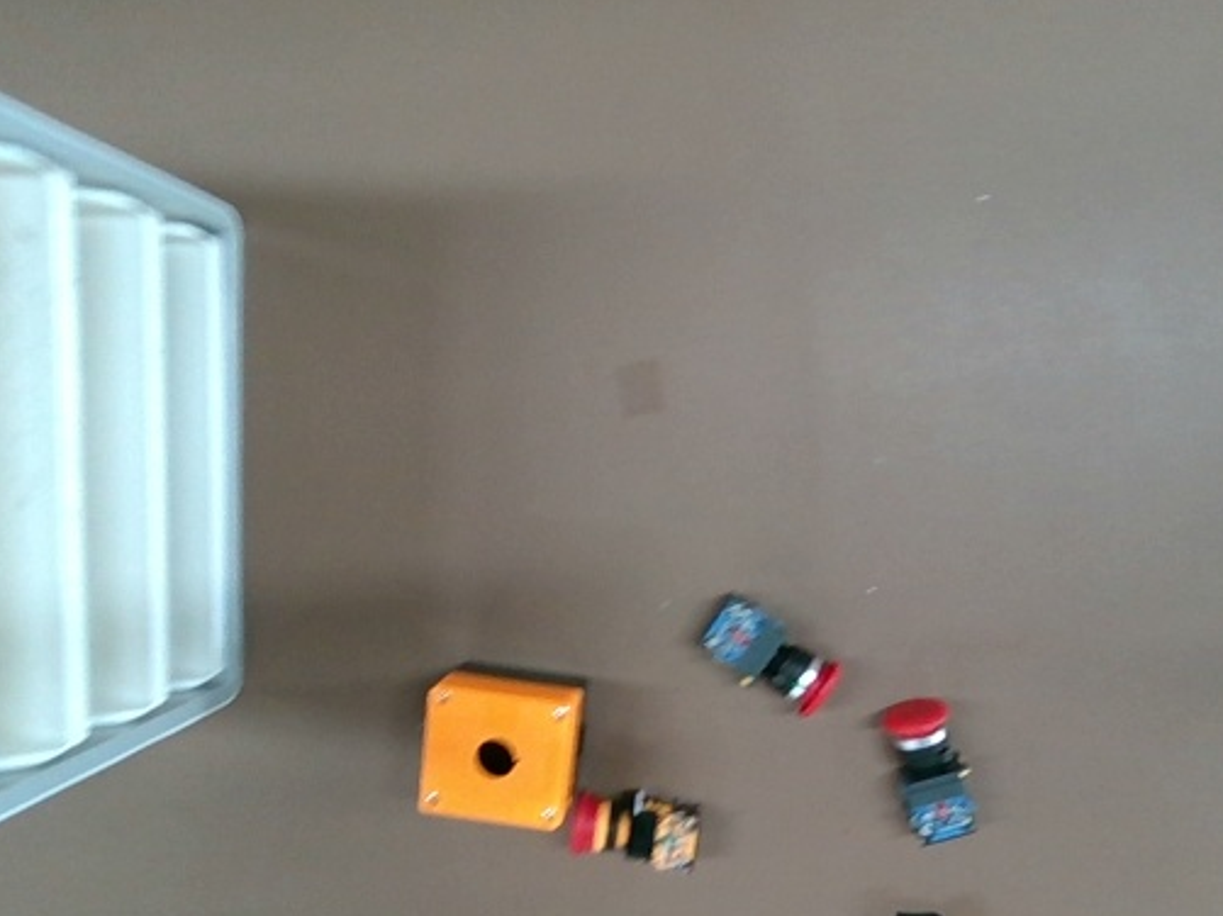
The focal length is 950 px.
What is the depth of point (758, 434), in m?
0.537
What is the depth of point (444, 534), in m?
0.552
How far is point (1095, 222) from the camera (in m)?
0.513
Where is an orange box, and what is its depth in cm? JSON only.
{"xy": [503, 734], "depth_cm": 50.9}
